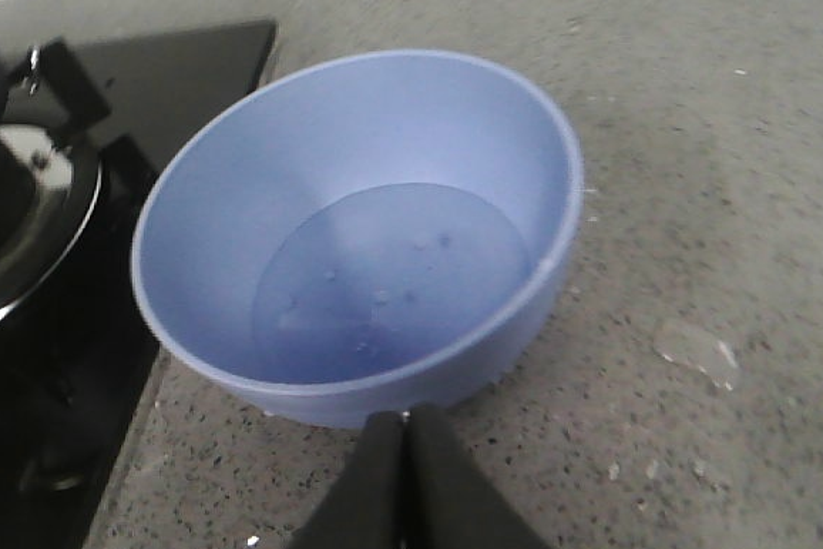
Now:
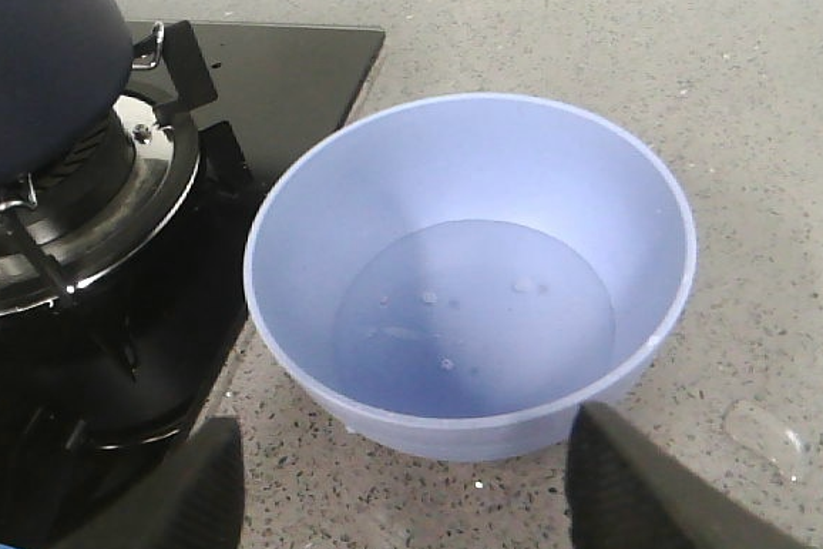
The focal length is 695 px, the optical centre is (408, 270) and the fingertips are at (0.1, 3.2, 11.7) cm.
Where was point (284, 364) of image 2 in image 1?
[188, 362]
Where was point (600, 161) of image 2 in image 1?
[484, 103]
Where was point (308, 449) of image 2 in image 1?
[243, 445]
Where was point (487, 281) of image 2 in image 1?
[401, 244]
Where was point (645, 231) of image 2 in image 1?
[538, 163]
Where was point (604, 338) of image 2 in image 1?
[520, 279]
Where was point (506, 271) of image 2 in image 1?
[416, 231]
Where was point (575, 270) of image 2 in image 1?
[484, 217]
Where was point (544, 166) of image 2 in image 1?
[436, 119]
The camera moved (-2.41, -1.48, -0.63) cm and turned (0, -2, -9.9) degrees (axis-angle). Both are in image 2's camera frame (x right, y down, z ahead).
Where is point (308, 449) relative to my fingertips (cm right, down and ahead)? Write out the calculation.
Same point in image 1: (243, 445)
Lens distortion: small
Without the rotation = (243, 445) rotated by (0, 2, 9.9) degrees = (241, 415)
Shift in x = 241 − 308 = -67 px
Pixels from centre = 241 − 408 = -167 px
Depth = (focal length × move right − pixels from centre × move ahead) / shift = (695 × (-2.41) − (-167) × (-0.63)) / (-67) = (-1674.95 − 105.21) / (-67) = -1780.16 / (-67) = 26.6 cm
Right of the camera = (x − centre x) × depth / focal length = (308 − 408) × 26.6 / 695 = -3.8 cm
Down from the camera = (y − centre y) × depth / focal length = (449 − 270) × 26.6 / 695 = 6.9 cm
From the fingertips = (right, down, depth) − fingertips = (-3.8, 6.9, 26.6) − (0.1, 3.2, 11.7) = (-3.9, 3.7, 14.9) cm
Between the fingers? no
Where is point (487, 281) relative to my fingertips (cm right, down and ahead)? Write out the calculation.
Same point in image 1: (401, 244)
Lens distortion: small
Without the rotation = (401, 244) rotated by (0, 2, 9.9) degrees = (430, 245)
Shift in x = 430 − 487 = -57 px
Pixels from centre = 430 − 408 = 22 px
Depth = (focal length × move right − pixels from centre × move ahead) / shift = (695 × (-2.41) − 22 × (-0.63)) / (-57) = (-1674.95 − (-13.86)) / (-57) = -1661.09 / (-57) = 29.1 cm
Right of the camera = (x − centre x) × depth / focal length = (487 − 408) × 29.1 / 695 = 3.3 cm
Down from the camera = (y − centre y) × depth / focal length = (281 − 270) × 29.1 / 695 = 0.5 cm
From the fingertips = (right, down, depth) − fingertips = (3.3, 0.5, 29.1) − (0.1, 3.2, 11.7) = (3.2, -2.7, 17.4) cm
Between the fingers? no
